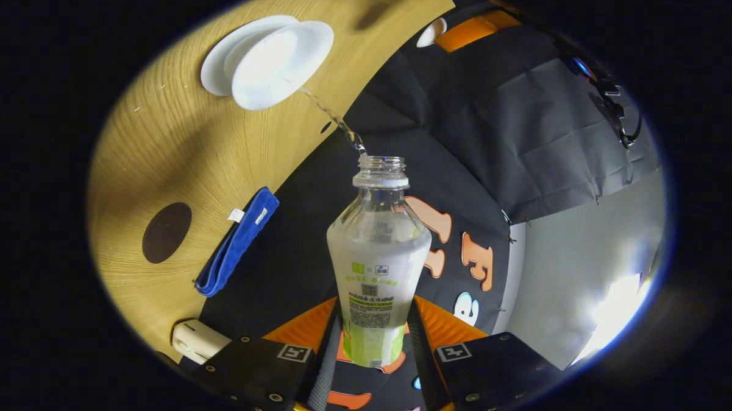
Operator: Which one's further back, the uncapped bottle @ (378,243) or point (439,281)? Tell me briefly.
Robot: That would be point (439,281).
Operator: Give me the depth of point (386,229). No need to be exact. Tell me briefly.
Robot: It's 9 centimetres away.
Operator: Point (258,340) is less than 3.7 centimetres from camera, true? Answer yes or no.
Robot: no
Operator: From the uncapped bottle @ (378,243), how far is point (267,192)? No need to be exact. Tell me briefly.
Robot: Roughly 42 centimetres in a straight line.
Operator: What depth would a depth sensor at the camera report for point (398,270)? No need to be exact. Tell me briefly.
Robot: That's 9 centimetres.
